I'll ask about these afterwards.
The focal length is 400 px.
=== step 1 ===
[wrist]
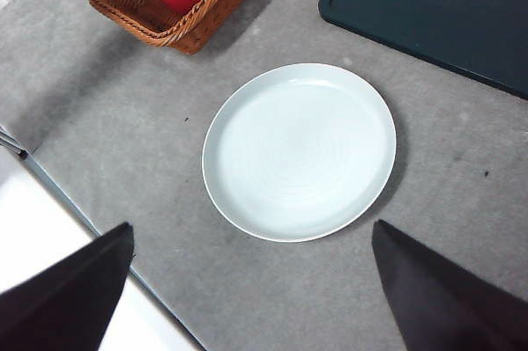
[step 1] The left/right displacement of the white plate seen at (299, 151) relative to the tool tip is 1.7in right.
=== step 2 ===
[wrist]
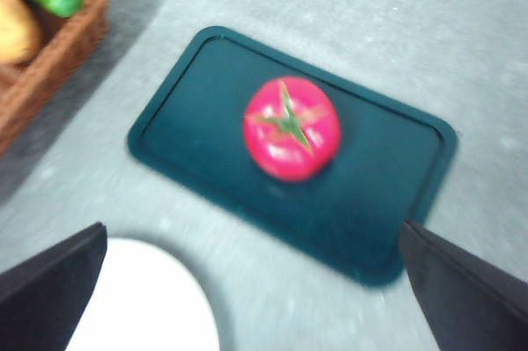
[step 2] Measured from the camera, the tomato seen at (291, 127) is 11.4in away.
